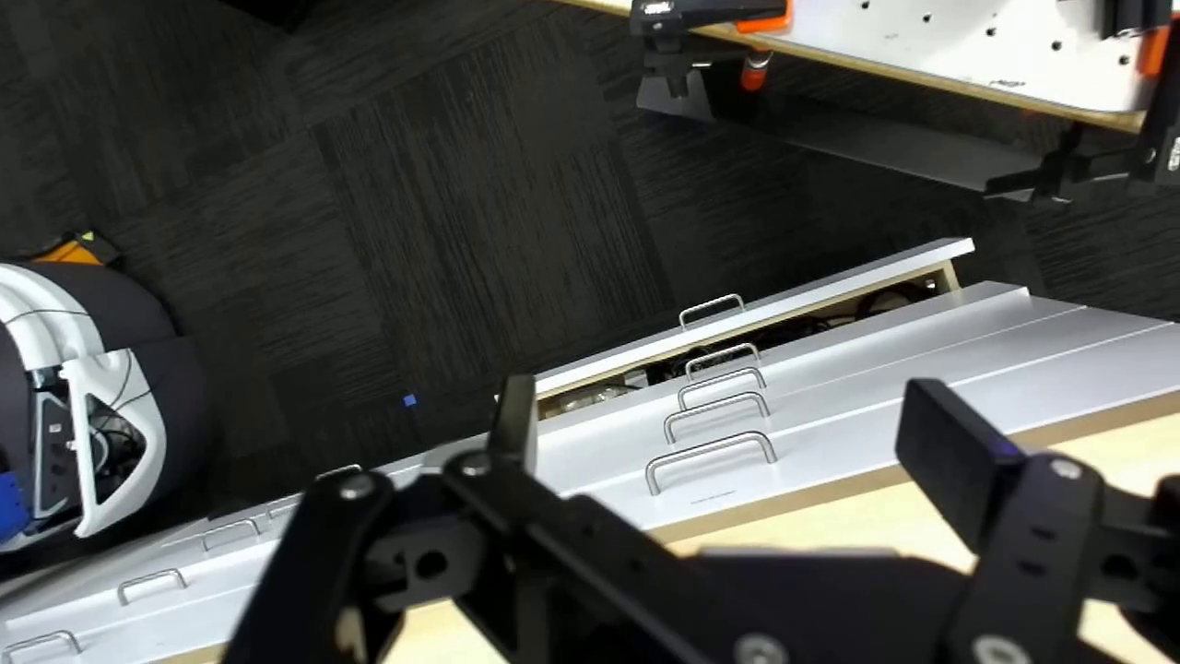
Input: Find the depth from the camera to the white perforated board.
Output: 417 millimeters.
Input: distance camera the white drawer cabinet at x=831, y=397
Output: 667 millimeters.
